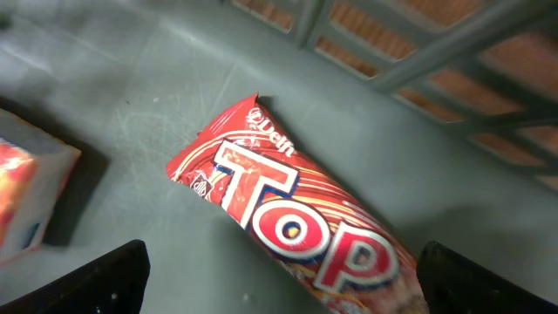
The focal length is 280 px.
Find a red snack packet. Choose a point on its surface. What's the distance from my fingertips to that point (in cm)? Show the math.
Where the fingertips would meet: pixel (278, 257), depth ≈ 9.5 cm
Red snack packet: pixel (241, 166), depth ≈ 11.4 cm
Ahead = object depth − fingertip depth = 11.4 − 9.5 = 1.9 cm
Right of the fingertips ≈ -1.5 cm
Down from the fingertips ≈ -3.0 cm
Straight-line distance = √(ahead² + right² + down²) = √(1.9² + (-1.5)² + (-3.0)²) = 3.9 cm
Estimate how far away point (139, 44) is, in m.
0.12
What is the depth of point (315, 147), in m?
0.13
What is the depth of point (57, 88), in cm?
12.6
